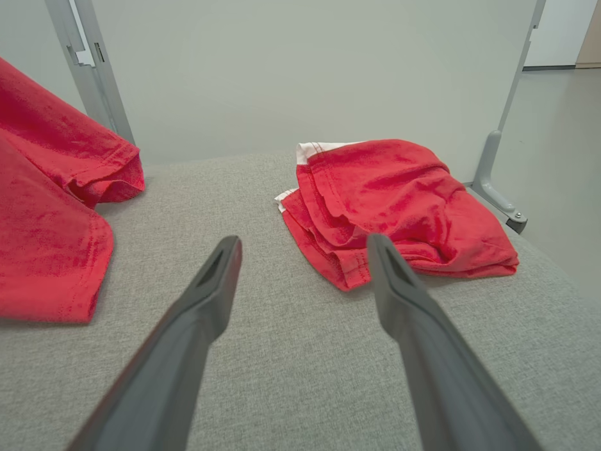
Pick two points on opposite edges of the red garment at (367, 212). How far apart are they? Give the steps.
True size ≈ 18.1 cm
Endpoints: (285, 221), (479, 202)
Size in pixels = √((479 - 285)² + (221 - 202)²) = 195 px
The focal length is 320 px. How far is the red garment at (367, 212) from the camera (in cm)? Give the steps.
Depth = focal length × true size / size in pixels = 320 × 18.1 / 195 = 29.7 cm
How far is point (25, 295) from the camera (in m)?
0.209
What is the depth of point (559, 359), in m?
0.200
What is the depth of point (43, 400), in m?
0.175
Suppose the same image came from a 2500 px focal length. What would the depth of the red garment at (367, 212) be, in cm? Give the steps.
Depth = focal length × true size / size in pixels = 2500 × 18.1 / 195 = 232.1 cm
